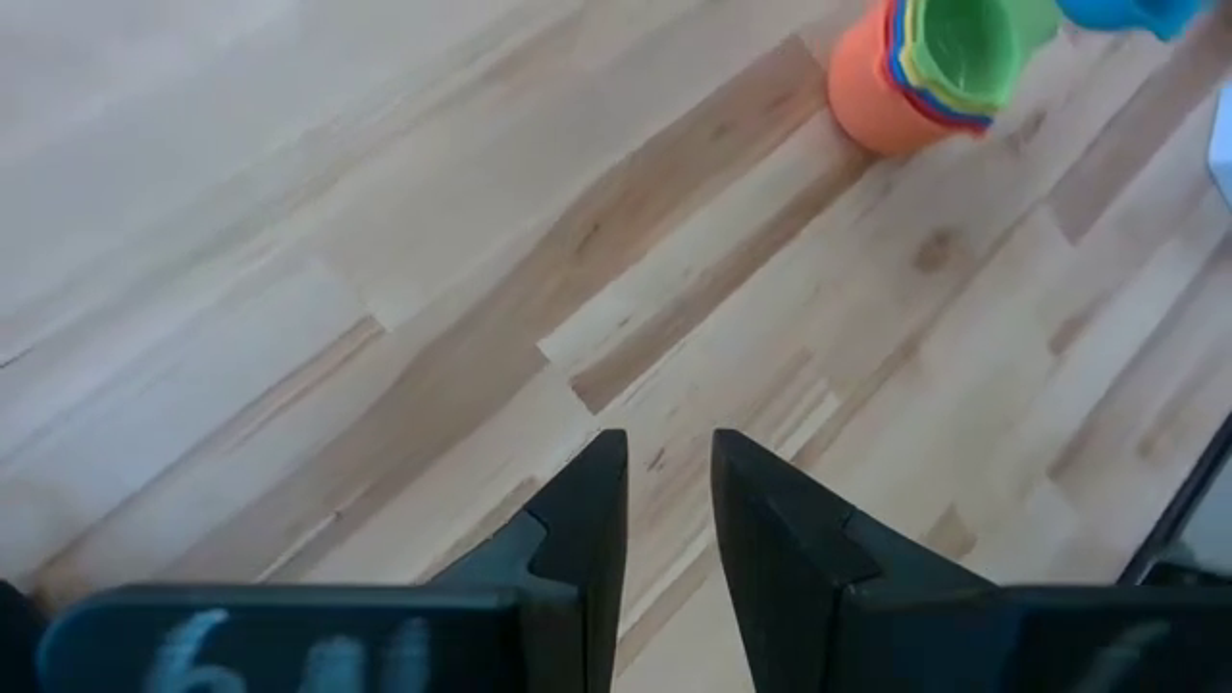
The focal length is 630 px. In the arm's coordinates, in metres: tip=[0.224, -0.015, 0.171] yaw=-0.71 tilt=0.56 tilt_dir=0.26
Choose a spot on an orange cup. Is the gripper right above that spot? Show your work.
Orange cup: pixel (878, 118)
Spot straight below the gripper: (506, 435)
Gap right in the picture ≈ 0.184 m
Gap up in the picture ≈ 0.163 m
Picture right, in the arm's axes = (cos(yaw), sin(yaw)) = (cos(-0.71), sin(-0.71)) = (0.758, -0.652)
Picture up, in the arm's axes = (-sin(yaw), cos(yaw)) = (0.652, 0.758)
Move = gap right × picture right + gap up × picture up = 0.184 × (0.758, -0.652) + 0.163 × (0.652, 0.758) = (0.246, 0.004) m
Goal = tip + move = (0.224, -0.015) + (0.246, 0.004) = (0.470, -0.011) m
Distance to move = √(0.246² + 0.004²) = 0.246 m
Lined up (within 0.02 m)? 0.246 ≥ 0.02, so no
